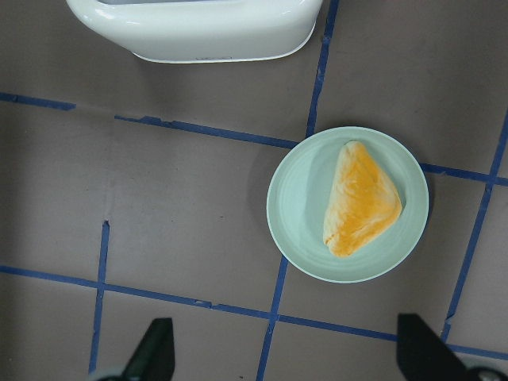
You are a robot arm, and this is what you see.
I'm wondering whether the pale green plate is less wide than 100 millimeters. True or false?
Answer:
false
